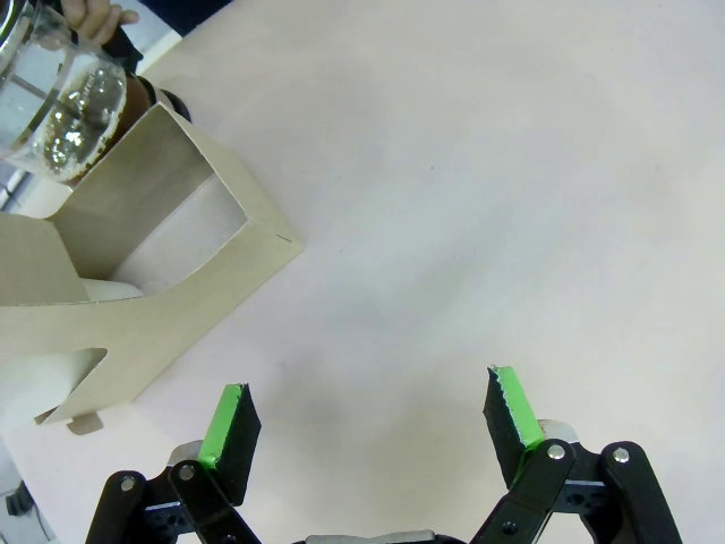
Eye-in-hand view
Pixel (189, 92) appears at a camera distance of 276 millimetres.
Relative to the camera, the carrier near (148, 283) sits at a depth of 268 millimetres.
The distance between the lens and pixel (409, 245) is 245 millimetres.
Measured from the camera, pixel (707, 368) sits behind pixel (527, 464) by 124 millimetres.
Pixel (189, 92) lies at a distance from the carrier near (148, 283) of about 149 millimetres.
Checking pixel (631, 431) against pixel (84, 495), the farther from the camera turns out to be pixel (84, 495).
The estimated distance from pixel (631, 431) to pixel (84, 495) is 437 millimetres.
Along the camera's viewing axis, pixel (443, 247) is 242 millimetres out.
